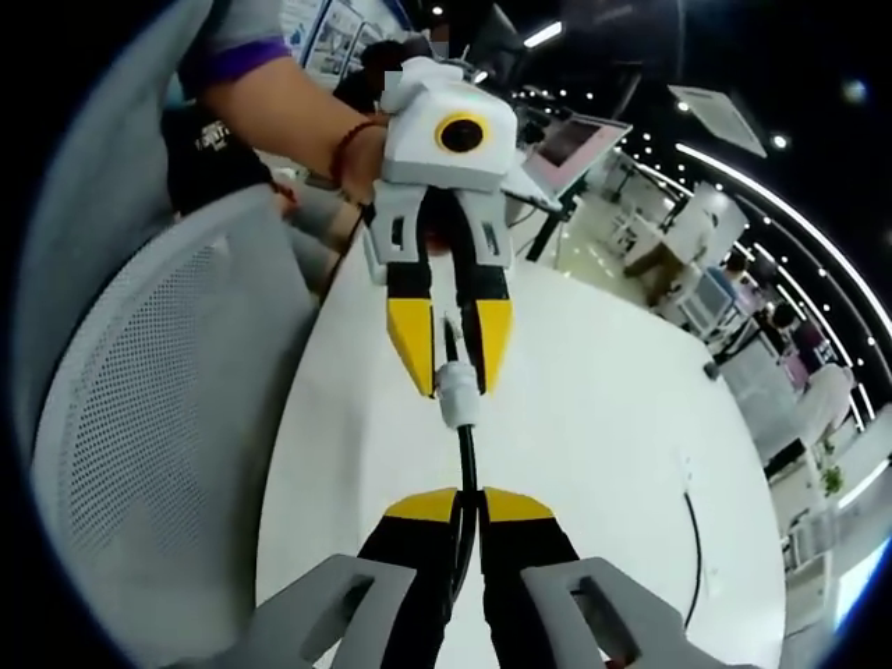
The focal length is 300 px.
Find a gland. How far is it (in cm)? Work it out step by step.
Pixel: (453, 383)
Edges: (451, 361), (463, 425)
Apparent span = √((463 − 451)² + (425 − 361)²) = 65 px
True span ≈ 3.1 cm
Depth = focal length × true span ÷ apparent span = 300 × 3.1 ÷ 65 = 14.3 cm
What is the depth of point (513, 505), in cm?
9.2
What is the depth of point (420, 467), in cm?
25.8
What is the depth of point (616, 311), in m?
0.66
